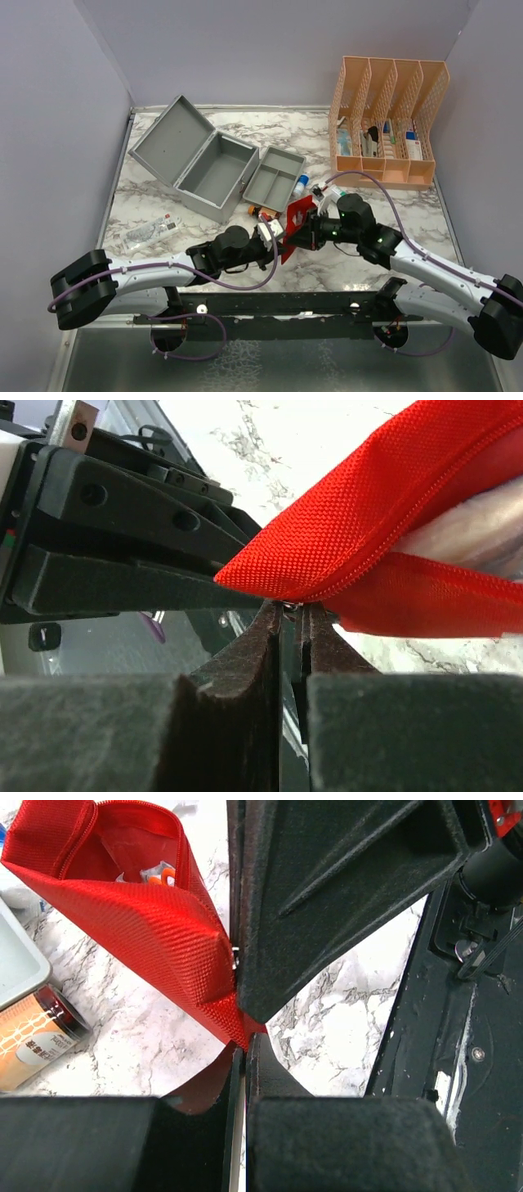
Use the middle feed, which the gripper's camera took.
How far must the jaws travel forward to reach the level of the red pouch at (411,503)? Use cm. 1.1
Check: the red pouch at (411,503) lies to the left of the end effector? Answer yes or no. no
